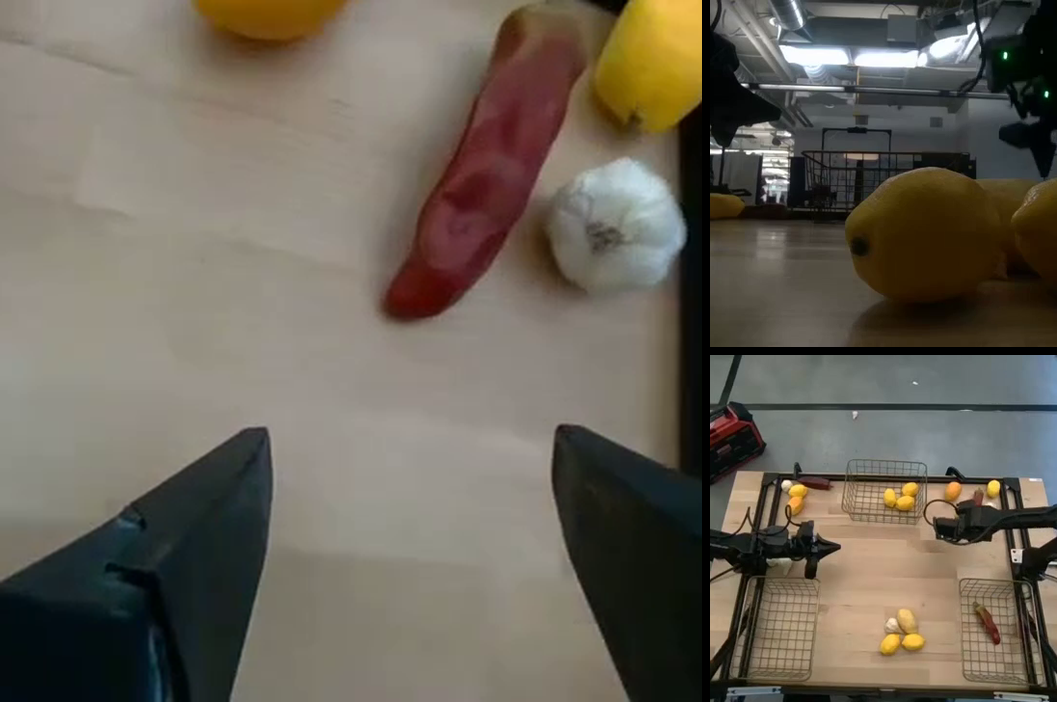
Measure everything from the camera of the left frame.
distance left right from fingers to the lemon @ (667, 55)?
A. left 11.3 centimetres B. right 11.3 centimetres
B

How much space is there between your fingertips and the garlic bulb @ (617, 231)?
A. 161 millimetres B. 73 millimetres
A

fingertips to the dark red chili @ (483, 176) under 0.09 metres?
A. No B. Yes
A

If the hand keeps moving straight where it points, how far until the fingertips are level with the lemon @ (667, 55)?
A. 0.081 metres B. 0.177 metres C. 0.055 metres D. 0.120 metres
B

